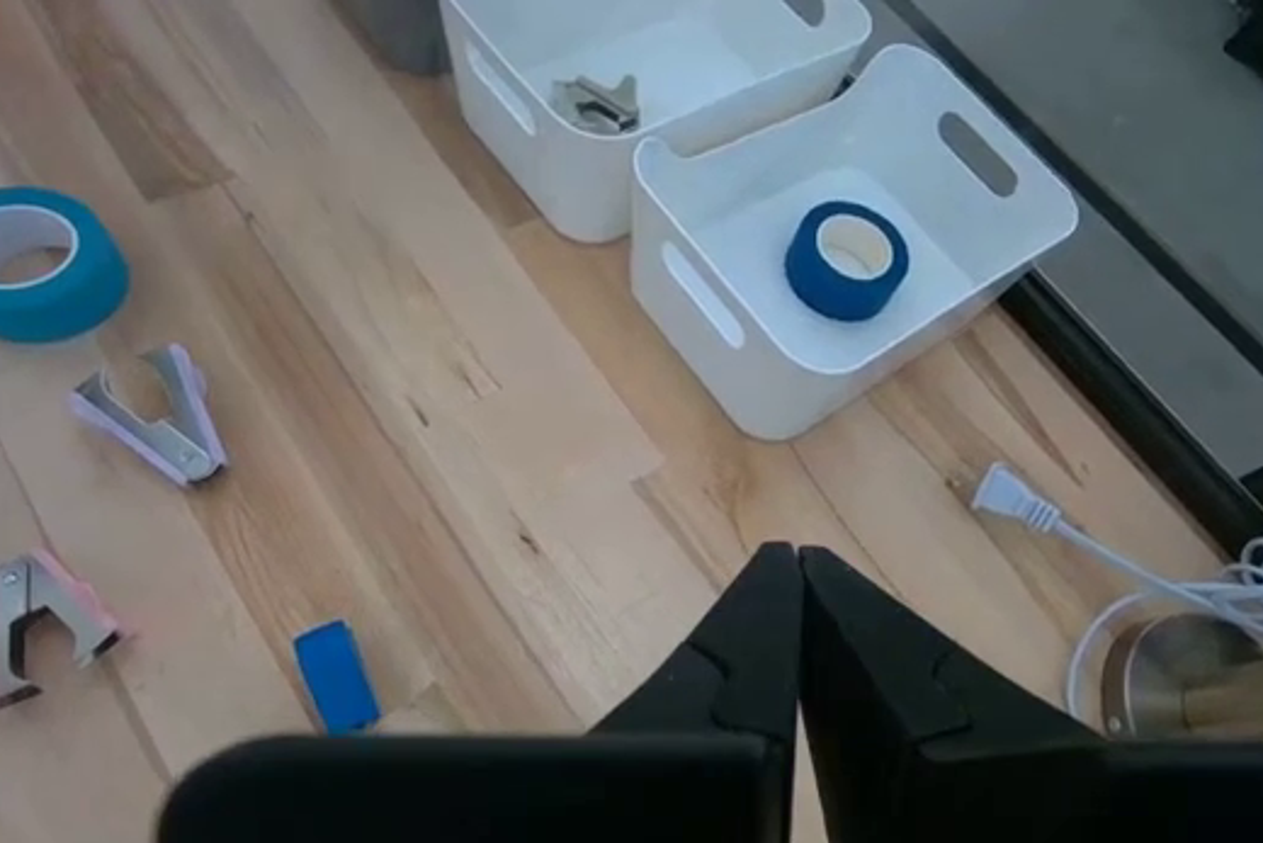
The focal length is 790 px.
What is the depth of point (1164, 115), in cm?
206.8
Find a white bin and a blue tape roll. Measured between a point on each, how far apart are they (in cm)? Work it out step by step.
White bin: pixel (783, 363), depth ≈ 31.8 cm
Blue tape roll: pixel (6, 222), depth ≈ 32.4 cm
Offset across the image ≈ 32.5 cm
Depth offset = 32.4 − 31.8 = 0.6 cm
Distance = √(offset across the image² + depth offset²) = √(32.5² + 0.6²) = 32.5 cm
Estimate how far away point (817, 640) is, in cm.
8.4
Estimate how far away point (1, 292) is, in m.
0.304
